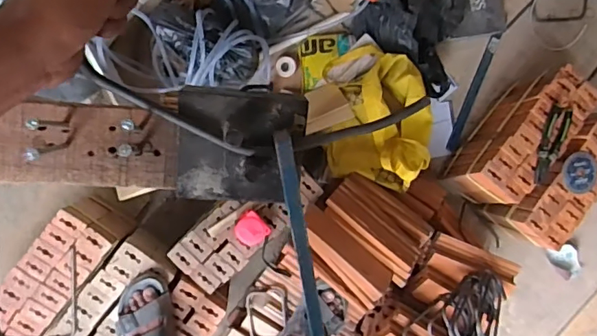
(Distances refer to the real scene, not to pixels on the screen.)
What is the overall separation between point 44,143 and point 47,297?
32.87 inches

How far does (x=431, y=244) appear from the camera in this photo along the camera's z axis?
3.741ft

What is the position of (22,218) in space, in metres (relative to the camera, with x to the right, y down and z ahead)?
(-0.682, 0.126, 1.238)

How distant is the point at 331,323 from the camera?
1.120 m

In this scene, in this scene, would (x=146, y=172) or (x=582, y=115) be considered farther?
(x=582, y=115)

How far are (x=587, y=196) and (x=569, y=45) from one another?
482 mm

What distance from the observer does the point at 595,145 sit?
3.879 ft

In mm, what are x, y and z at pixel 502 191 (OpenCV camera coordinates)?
(486, 56, 1167)

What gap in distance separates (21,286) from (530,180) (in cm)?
115.2

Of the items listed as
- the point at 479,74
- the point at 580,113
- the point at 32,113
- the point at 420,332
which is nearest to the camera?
the point at 32,113

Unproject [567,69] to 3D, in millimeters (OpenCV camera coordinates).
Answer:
(639, -233, 1164)

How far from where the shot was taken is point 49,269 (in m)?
1.049

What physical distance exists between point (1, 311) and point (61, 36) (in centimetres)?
98.6

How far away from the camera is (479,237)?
4.609 ft

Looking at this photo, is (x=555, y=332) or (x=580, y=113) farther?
(x=555, y=332)

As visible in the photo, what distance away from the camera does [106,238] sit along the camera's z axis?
1.086m

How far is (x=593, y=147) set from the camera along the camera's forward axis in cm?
118.5

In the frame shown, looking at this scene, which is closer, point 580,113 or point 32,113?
point 32,113

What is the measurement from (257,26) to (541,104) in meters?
0.687

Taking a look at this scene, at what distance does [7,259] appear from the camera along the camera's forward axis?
124.7 cm

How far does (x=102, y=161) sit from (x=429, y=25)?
1.115 m

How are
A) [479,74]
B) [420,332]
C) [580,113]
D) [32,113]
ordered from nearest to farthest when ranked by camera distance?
[32,113] < [420,332] < [580,113] < [479,74]

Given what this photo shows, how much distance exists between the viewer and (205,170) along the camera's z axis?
0.366 m
